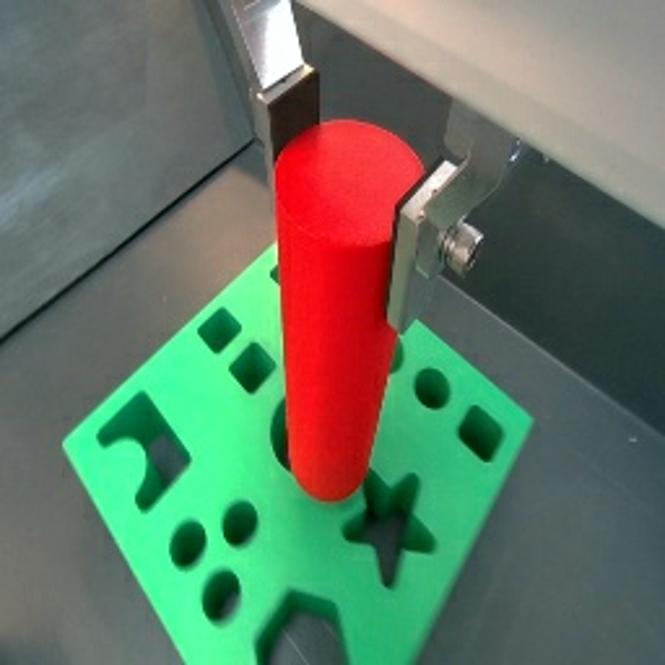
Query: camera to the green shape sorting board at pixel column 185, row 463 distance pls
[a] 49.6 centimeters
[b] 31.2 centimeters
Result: b
